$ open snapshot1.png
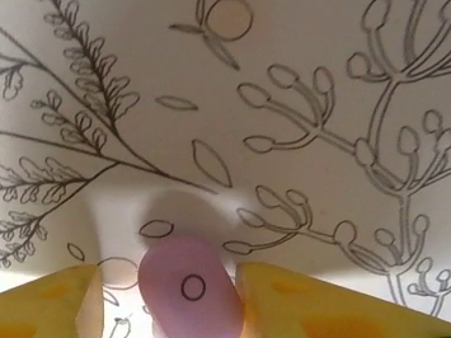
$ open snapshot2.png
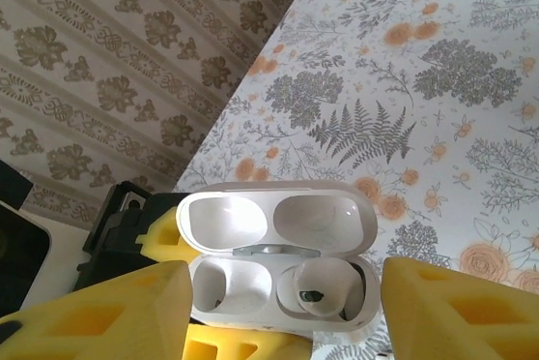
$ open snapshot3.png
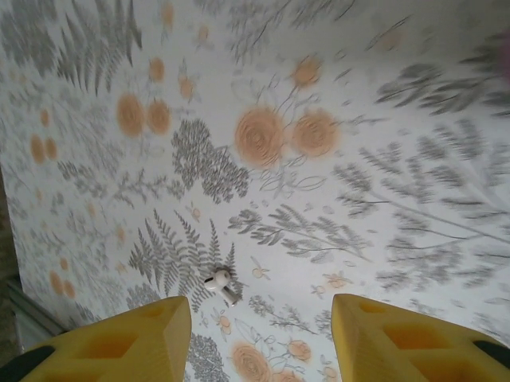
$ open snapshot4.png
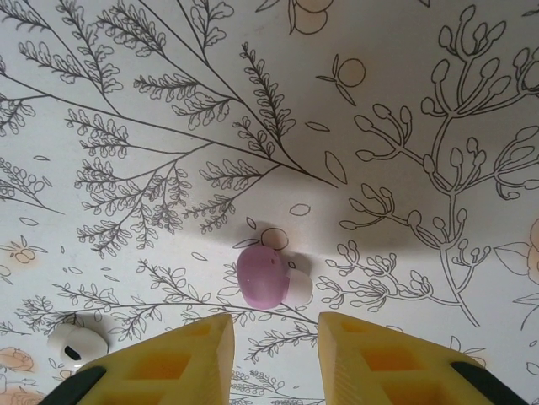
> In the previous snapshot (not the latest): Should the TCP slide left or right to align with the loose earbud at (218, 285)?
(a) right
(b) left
(b) left
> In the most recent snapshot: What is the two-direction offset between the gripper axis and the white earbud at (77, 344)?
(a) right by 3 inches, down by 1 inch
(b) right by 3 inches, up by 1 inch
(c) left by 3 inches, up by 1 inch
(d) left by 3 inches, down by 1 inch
(d) left by 3 inches, down by 1 inch
